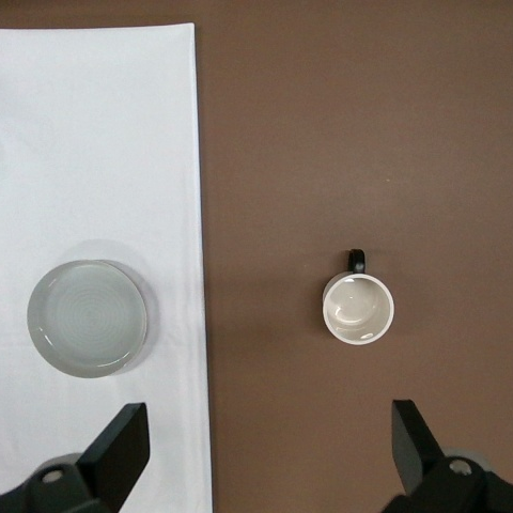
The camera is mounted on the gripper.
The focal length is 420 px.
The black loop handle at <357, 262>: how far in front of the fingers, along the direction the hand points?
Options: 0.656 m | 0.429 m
0.429 m
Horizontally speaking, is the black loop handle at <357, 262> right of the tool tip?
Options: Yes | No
Yes
